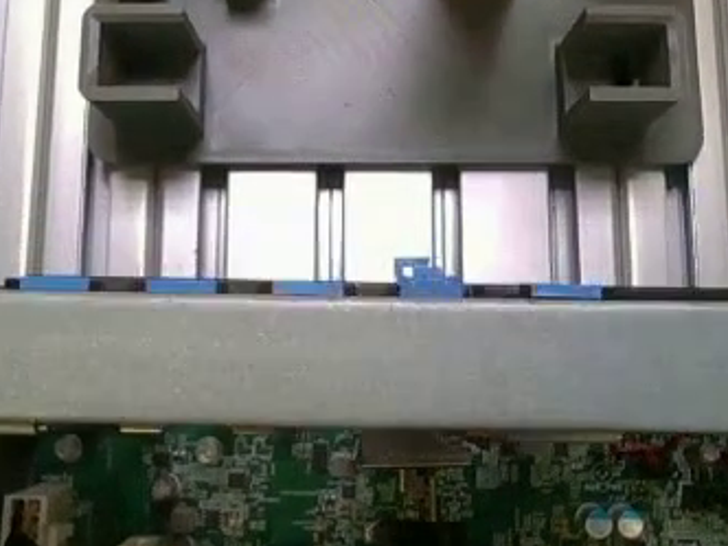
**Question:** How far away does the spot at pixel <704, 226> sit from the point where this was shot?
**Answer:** Its depth is about 294 mm.

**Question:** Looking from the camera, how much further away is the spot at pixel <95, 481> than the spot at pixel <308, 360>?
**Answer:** Around 148 mm, I think.

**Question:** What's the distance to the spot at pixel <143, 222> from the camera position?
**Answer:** Roughly 289 mm from the viewpoint.

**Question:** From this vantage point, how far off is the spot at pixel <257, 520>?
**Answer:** It's 260 mm away.

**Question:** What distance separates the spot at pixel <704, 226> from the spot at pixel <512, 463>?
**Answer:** 107 mm

